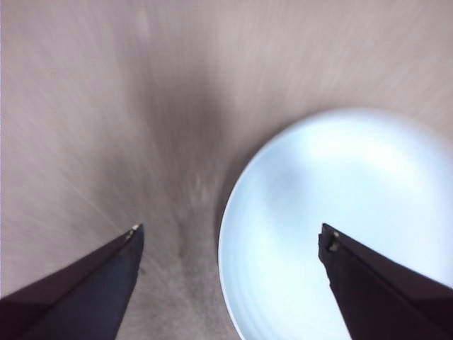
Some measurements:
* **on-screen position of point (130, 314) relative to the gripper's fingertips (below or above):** below
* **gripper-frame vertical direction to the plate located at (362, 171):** down
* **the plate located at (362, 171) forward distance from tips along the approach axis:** 134mm
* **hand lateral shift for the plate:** 108mm right
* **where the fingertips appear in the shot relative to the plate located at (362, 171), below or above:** below
